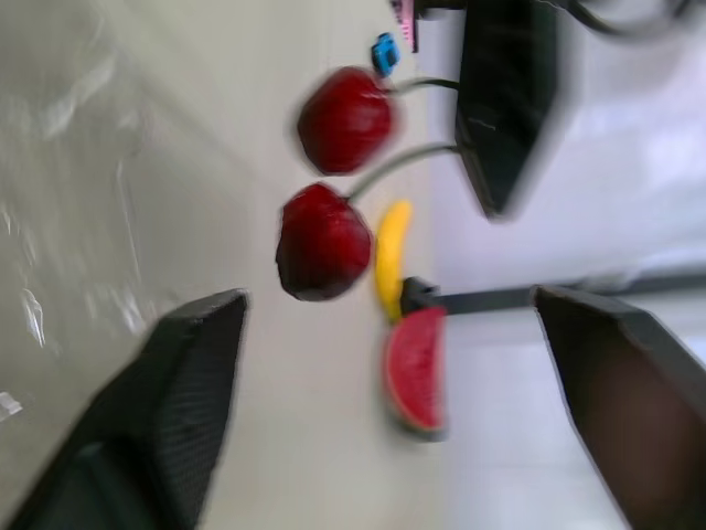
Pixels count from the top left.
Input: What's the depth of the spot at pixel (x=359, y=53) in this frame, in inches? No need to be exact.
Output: About 22 in from the camera.
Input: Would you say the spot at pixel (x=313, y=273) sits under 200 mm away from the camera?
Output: Yep
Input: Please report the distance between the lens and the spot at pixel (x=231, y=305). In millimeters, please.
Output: About 97 mm.
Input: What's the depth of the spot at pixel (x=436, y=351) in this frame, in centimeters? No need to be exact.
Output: That's 49 cm.
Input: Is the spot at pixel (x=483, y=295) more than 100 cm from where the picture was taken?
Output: Nope
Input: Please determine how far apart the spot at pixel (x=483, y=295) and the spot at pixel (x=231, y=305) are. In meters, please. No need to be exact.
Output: roughly 0.78 m
